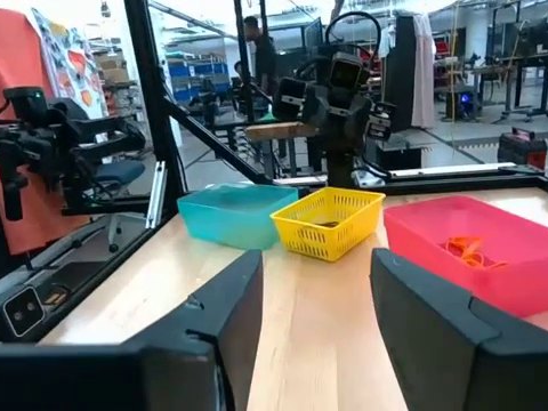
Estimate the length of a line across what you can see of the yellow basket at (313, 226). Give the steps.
Actual size ≈ 16.5 cm
Opposite edges: (286, 246), (384, 197)
Size in pixels = √((384 − 286)² + (246 − 197)²) = 110 px
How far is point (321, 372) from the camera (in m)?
0.307
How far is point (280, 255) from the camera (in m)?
0.516
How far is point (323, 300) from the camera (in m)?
0.402
